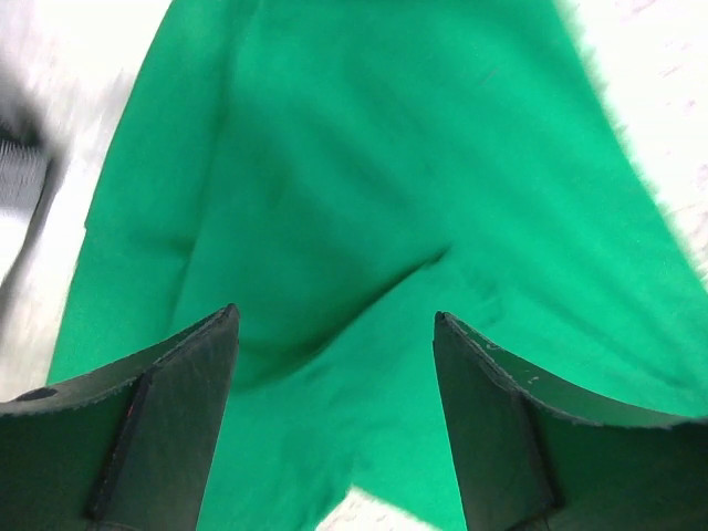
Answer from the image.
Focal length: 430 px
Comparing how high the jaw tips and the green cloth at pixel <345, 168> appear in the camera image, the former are lower.
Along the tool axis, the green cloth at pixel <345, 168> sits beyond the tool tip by 9.2 centimeters.
